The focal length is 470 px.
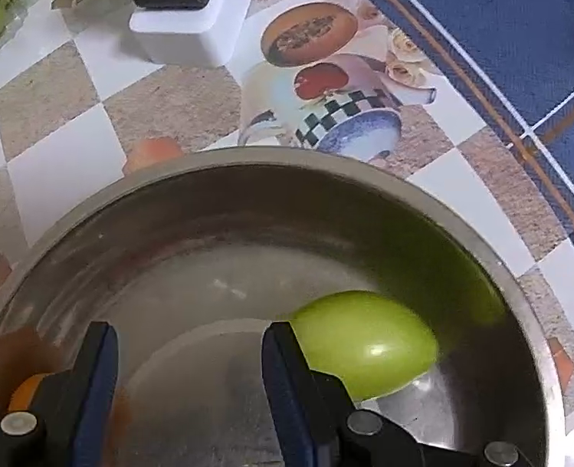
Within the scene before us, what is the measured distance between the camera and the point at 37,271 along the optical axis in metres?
0.175

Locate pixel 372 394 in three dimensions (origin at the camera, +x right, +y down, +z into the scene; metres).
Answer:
(0.032, 0.056, 0.158)

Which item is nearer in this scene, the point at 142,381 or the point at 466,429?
the point at 466,429

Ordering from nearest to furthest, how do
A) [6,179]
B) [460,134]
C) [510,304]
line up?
[510,304]
[460,134]
[6,179]

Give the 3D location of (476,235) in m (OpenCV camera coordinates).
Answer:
(0.067, 0.001, 0.156)

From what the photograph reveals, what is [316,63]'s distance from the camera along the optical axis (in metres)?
0.223

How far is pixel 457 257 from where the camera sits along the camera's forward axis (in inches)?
6.27

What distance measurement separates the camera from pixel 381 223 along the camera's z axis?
17.3 centimetres

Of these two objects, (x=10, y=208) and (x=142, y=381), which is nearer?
(x=142, y=381)

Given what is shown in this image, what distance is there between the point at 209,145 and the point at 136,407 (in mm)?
124

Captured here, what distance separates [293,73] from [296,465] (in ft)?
0.614

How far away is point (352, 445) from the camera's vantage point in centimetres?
7.7

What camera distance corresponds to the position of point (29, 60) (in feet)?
0.831

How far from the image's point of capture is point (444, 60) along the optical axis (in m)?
0.215

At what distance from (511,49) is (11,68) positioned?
11.85 inches

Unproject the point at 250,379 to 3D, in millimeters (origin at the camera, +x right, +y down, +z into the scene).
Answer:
(-13, 59, 183)

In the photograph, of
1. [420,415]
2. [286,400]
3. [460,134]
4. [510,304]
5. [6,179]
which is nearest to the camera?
[286,400]

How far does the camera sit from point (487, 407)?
0.159 meters

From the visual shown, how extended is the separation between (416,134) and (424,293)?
0.073 metres

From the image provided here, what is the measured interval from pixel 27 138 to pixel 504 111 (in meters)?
0.255

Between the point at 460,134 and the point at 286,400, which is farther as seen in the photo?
the point at 460,134

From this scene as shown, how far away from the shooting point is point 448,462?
0.077m

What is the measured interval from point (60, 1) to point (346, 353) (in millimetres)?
286
